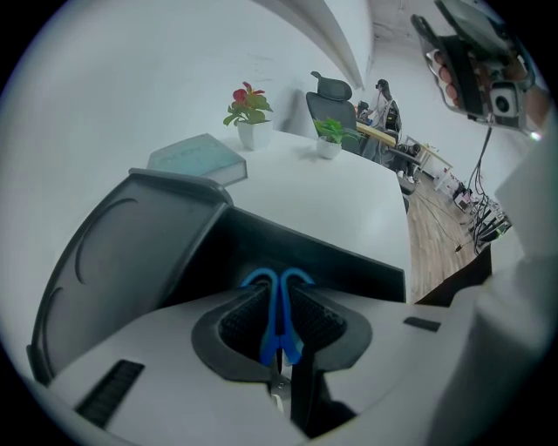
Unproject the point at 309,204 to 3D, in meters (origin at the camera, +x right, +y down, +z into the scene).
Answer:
(0.044, -0.024, 0.190)

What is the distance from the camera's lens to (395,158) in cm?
160.8

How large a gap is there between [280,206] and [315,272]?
0.101 m

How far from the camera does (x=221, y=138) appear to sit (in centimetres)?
37.9

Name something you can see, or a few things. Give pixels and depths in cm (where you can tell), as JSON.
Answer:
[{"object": "scissors", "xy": [279, 327]}, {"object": "black box", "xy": [349, 261], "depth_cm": 8.6}]

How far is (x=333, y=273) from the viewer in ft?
0.349

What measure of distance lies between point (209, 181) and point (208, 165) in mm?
144

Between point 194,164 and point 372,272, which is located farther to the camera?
point 194,164

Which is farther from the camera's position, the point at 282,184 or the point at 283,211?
the point at 282,184

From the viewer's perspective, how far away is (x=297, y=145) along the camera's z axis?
1.142 ft

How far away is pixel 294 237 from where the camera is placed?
0.293ft

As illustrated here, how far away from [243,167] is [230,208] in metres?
0.143

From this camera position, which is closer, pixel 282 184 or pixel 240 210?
pixel 240 210

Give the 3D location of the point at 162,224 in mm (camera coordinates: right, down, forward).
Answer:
(-82, 3, 75)

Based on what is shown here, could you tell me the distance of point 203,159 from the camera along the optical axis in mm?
201

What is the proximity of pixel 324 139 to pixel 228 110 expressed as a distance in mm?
237

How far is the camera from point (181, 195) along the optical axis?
0.292 feet

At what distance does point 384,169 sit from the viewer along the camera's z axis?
0.308 metres
